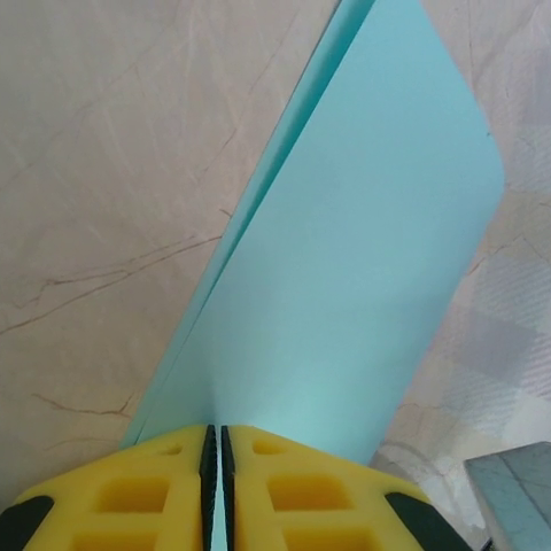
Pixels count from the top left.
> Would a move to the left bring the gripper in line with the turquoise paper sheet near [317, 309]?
no
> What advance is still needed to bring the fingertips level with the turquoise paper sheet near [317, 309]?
Roughly 2.4 cm ahead of the tips.
